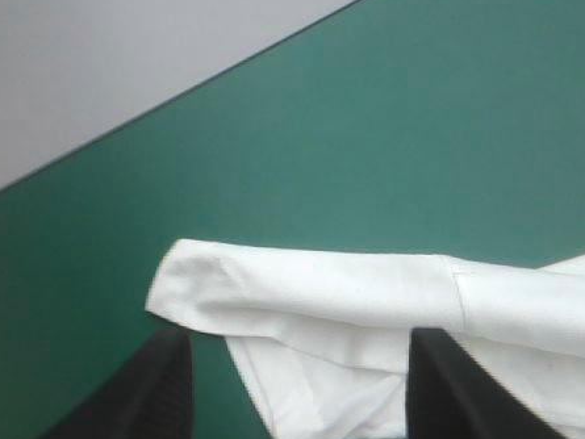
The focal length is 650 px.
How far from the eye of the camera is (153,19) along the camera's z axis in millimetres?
455

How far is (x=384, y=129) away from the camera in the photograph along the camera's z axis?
1.313 feet

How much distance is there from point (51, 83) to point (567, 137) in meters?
0.334

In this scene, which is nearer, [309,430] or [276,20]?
[309,430]

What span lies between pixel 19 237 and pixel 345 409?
22.3 centimetres

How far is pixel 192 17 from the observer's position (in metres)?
0.452

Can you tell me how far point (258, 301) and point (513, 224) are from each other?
0.151 m

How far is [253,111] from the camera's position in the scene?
0.416 m

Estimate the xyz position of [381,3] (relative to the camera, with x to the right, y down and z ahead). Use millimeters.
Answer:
(60, -146, 435)

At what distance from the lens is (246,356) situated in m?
0.361

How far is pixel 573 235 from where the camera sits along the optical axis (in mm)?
364

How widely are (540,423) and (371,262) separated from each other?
0.271m

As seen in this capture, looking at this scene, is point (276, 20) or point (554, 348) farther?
point (276, 20)

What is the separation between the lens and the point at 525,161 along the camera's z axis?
0.382 meters

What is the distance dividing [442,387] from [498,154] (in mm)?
314

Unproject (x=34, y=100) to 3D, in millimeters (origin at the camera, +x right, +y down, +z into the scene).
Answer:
(-173, -80, 439)

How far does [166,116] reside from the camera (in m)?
0.422

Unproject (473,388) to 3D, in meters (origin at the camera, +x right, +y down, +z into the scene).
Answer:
(0.026, 0.024, 0.093)

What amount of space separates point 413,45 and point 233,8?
12.8 centimetres

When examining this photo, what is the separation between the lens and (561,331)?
1.049 feet

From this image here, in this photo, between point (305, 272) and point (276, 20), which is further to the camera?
point (276, 20)
